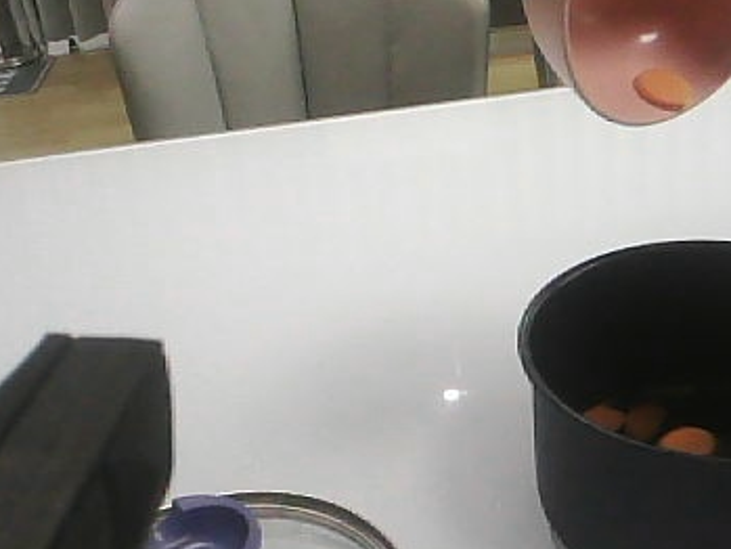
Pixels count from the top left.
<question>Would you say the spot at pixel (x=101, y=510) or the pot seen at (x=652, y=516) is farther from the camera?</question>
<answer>the pot seen at (x=652, y=516)</answer>
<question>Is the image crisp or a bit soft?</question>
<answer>A bit soft and grainy</answer>
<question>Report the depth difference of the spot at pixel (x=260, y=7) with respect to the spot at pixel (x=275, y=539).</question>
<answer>913 mm</answer>
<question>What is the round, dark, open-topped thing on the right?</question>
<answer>A cooking pot</answer>
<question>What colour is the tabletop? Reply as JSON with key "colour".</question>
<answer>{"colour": "white"}</answer>
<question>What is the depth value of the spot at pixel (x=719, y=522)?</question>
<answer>376 mm</answer>
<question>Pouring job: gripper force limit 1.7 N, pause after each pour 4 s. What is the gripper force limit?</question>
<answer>1.7 N</answer>
